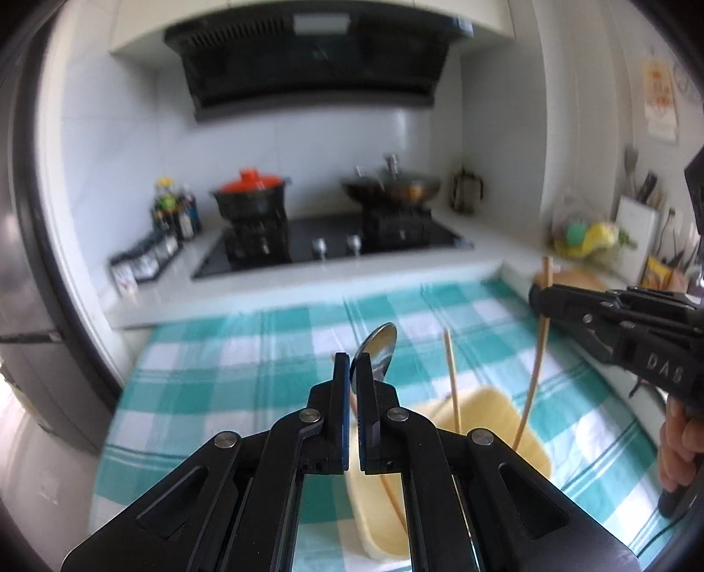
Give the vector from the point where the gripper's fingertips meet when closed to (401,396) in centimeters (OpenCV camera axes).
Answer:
(7.4, 11.7, 23.9)

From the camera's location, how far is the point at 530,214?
724 millimetres

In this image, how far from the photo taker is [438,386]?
0.380 meters

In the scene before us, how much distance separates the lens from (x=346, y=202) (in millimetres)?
1052

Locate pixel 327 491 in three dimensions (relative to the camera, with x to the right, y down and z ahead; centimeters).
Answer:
(-2.6, 23.0, 25.1)

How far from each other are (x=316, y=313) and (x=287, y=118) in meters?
0.770

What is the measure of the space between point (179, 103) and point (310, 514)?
4.093ft

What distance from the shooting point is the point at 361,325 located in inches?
20.35

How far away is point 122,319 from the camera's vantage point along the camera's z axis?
49.6cm

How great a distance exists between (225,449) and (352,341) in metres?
0.422

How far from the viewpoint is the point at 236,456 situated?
6.1 cm

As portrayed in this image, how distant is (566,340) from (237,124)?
47.29 inches

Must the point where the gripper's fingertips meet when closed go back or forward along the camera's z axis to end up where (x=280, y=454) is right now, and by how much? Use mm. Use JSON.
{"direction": "back", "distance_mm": 68}

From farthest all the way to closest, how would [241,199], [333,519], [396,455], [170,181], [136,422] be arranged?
[170,181]
[241,199]
[136,422]
[333,519]
[396,455]

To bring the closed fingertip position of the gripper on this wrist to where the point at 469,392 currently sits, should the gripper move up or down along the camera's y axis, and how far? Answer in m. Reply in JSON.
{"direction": "down", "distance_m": 0.062}

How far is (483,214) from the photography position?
971 millimetres

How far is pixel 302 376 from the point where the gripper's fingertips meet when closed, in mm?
307

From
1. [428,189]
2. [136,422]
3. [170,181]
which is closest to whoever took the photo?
[136,422]

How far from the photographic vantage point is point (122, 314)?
491 mm

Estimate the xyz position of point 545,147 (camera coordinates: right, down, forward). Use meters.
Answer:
(0.591, -0.434, 0.577)

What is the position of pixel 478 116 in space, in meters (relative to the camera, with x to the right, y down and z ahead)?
(0.516, -0.700, 0.833)

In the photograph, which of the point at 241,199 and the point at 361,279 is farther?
the point at 241,199

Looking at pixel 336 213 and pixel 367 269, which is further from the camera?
pixel 336 213

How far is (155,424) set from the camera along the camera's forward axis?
0.305 meters

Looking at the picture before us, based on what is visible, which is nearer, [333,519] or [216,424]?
[333,519]

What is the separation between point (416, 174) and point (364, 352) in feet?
2.543

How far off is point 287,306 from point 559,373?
559mm
